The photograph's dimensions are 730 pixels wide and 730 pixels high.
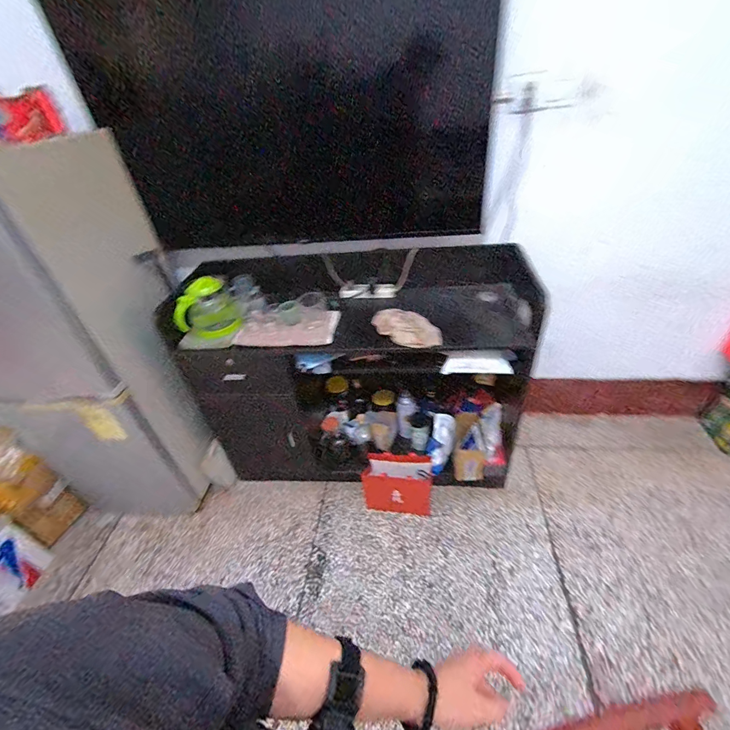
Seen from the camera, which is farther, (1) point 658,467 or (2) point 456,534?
(1) point 658,467

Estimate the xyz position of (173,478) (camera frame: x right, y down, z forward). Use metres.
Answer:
(-0.875, 0.519, 1.691)

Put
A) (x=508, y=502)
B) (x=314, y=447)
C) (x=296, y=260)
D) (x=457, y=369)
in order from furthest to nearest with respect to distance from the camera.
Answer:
(x=314, y=447), (x=508, y=502), (x=296, y=260), (x=457, y=369)

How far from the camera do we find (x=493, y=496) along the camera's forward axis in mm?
1572

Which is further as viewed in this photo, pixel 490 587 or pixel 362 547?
pixel 362 547

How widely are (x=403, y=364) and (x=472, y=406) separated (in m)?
0.35

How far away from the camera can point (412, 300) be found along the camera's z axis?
1.41 m

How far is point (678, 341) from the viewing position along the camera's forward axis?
1637mm

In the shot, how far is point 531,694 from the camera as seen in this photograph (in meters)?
1.09

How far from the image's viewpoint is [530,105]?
1.09 meters

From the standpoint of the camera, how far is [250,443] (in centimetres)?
170.0

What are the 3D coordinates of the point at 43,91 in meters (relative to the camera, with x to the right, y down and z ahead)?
(-0.853, -0.725, 0.981)

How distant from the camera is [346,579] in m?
1.37

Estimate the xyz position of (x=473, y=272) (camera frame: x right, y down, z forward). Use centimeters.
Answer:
(39.1, -33.4, 133.2)

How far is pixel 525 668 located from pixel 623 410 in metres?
1.28

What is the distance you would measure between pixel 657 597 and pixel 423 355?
1.17 m

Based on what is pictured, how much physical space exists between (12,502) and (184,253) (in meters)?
1.24

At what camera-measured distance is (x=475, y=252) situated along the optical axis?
130.0 centimetres

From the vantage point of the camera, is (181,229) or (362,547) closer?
(181,229)

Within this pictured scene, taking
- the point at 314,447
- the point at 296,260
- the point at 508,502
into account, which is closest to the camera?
the point at 296,260

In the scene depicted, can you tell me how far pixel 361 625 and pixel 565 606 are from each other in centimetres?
69.1

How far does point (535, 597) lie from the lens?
1.27 m

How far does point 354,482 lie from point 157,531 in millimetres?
884
